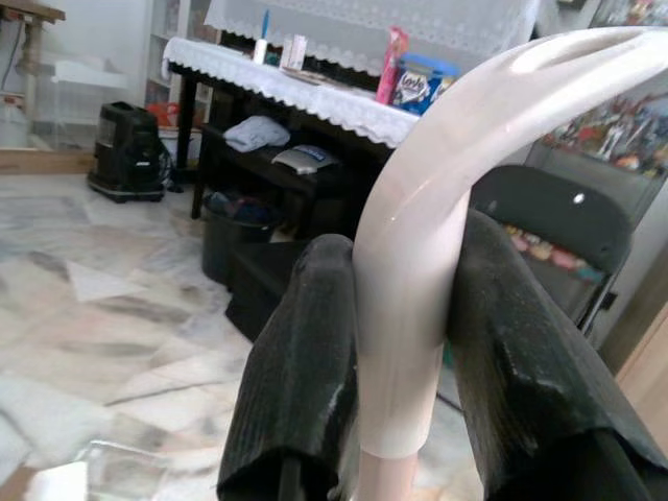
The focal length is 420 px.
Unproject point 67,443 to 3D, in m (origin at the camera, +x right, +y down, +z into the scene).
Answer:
(-0.549, 0.411, 0.854)

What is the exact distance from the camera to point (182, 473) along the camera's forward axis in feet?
2.828

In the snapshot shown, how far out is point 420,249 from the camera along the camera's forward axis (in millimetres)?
75

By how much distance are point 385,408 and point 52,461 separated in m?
0.994

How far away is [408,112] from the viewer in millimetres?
1411

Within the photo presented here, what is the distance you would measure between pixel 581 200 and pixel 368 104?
28.20 inches

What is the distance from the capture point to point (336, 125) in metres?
1.499

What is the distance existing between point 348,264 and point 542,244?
155.4 centimetres

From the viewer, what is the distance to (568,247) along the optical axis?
106.4cm

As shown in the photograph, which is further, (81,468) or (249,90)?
(249,90)

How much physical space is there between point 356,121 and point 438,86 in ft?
0.953

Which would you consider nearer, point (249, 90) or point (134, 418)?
point (134, 418)

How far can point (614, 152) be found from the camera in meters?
1.448

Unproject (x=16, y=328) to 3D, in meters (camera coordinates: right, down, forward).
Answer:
(-0.813, 0.219, 1.063)

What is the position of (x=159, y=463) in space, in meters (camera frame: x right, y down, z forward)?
(-0.366, 0.461, 0.865)

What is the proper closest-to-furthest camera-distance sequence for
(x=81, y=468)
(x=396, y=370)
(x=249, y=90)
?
(x=396, y=370)
(x=81, y=468)
(x=249, y=90)

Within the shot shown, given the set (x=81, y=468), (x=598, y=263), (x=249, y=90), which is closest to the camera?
(x=81, y=468)

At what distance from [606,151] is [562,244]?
623mm

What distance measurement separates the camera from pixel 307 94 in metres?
1.532

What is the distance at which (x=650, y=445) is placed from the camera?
2.66 inches

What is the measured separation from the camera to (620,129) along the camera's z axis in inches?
56.26

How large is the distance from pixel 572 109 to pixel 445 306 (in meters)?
0.040

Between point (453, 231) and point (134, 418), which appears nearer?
point (453, 231)
